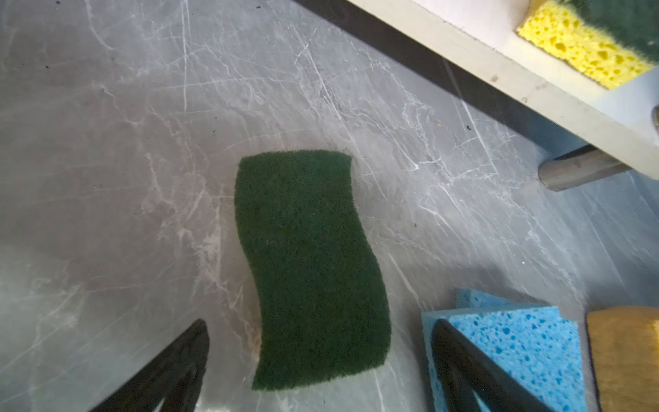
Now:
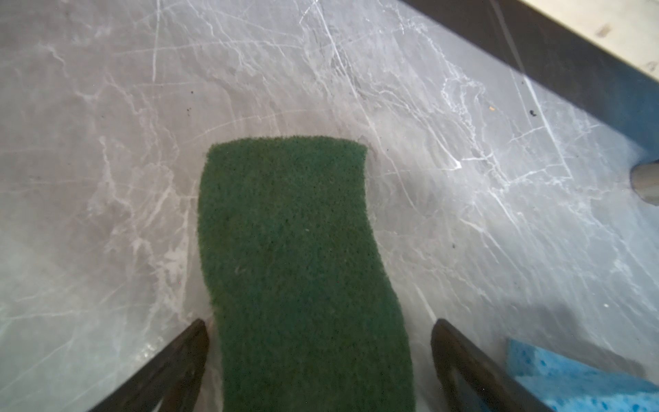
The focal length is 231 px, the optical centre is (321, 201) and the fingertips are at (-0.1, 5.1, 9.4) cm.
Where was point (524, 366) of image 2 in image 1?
[465, 303]
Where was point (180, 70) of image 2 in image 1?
[205, 101]
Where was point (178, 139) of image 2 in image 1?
[208, 154]
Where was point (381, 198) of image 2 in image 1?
[362, 193]
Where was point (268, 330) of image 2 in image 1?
[291, 281]
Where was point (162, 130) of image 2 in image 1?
[194, 147]
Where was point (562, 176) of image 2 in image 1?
[490, 173]
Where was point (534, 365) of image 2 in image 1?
[471, 302]
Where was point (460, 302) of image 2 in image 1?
[421, 265]
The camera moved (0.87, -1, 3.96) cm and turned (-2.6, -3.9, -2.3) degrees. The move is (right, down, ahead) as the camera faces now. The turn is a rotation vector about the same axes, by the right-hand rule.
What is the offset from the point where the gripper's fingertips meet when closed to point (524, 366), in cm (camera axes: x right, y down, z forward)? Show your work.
In image 1: (465, 303)
Lens distortion: small
Corrected for the turn = (465, 303) rotated by (2.6, 3.9, 2.3) degrees = (480, 301)
Parallax in y = 301 - 366 = -65 px
Pixels from centre = 301 - 201 = 100 px
Depth = (focal length * move down - pixels from centre * move ahead) / parallax = (231 * (-1) - 100 * 3.96) / (-65) = (-231 - 396) / (-65) = -627 / (-65) = 9.6 cm
Right of the camera ~ 8.5 cm
Down from the camera ~ 6.4 cm
Offset = (right, down, depth) - fingertips = (8.5, 6.4, 9.6) - (-0.1, 5.1, 9.4) = (8.6, 1.3, 0.2) cm
Would closing now pinch that exact spot? no
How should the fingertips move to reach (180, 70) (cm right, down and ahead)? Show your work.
In image 1: (205, 101)
Lens distortion: small
Corrected for the turn = (205, 101) rotated by (2.6, 3.9, 2.3) degrees = (226, 87)
Parallax in x = 226 - 180 = 46 px
Pixels from centre = 226 - 321 = -95 px
Depth = (focal length * move right - pixels from centre * move ahead) / parallax = (231 * 0.87 - (-95) * 3.96) / 46 = (200.97 - (-376.2)) / 46 = 577.17 / 46 = 12.5 cm
Right of the camera ~ -7.6 cm
Down from the camera ~ -6.6 cm
Offset = (right, down, depth) - fingertips = (-7.6, -6.6, 12.5) - (-0.1, 5.1, 9.4) = (-7.5, -11.7, 3.1) cm
Would closing now pinch that exact spot? no
